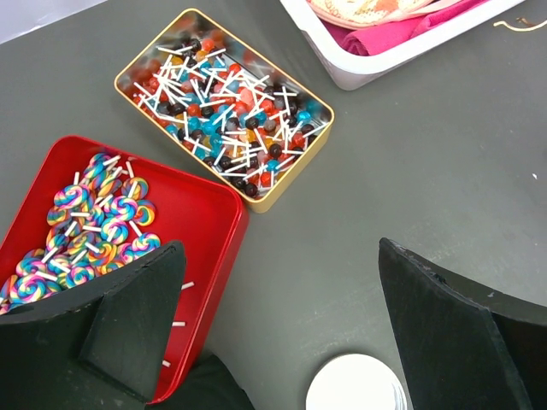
Give the depth of the gold rectangular tin at <233, 115> relative to the camera. I need it in centimetres. Reply in plain English. Approximately 35.2 centimeters.
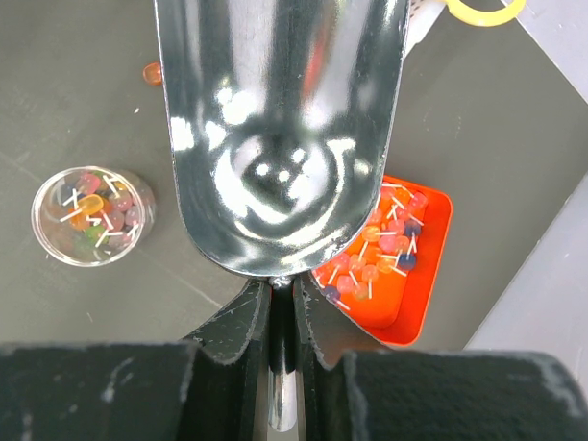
Give the depth of the orange tray at <421, 308> relative to the camera. I need it in centimetres. Reply in plain English. Approximately 44.3 centimeters.
